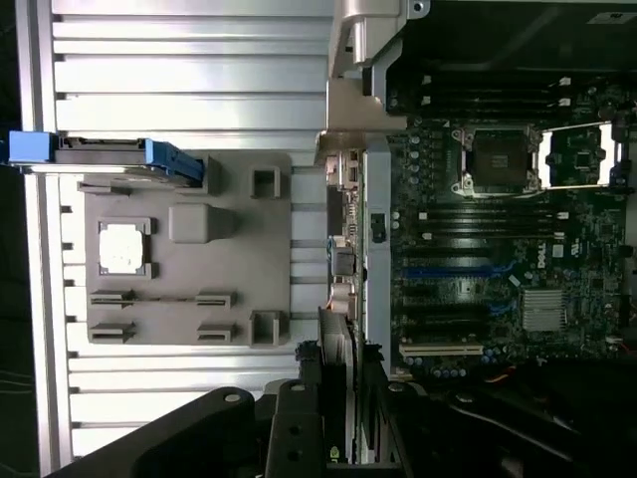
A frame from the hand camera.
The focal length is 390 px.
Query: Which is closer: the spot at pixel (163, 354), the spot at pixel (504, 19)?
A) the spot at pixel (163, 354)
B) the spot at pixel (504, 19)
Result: B) the spot at pixel (504, 19)
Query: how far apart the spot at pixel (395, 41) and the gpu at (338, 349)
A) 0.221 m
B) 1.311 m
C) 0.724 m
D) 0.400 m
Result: A) 0.221 m
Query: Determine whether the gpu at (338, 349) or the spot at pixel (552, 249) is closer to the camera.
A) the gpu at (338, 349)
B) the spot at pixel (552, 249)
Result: A) the gpu at (338, 349)
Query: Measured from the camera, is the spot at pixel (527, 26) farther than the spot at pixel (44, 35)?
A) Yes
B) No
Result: B) No
